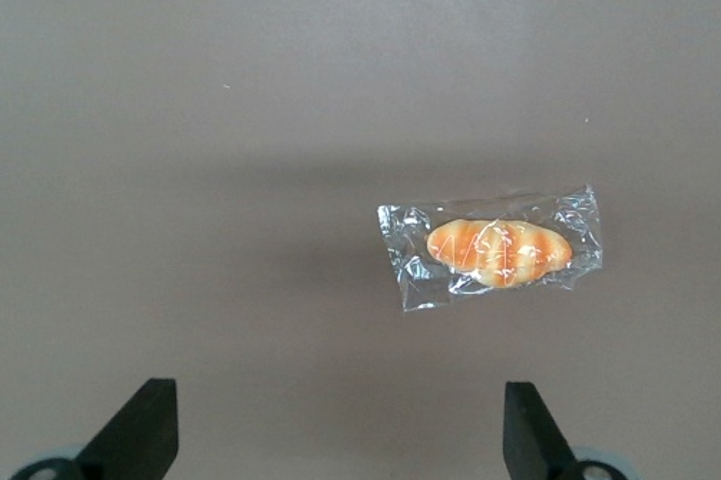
The wrapped bread roll at <496, 248> sits 36cm from the gripper's fingertips.
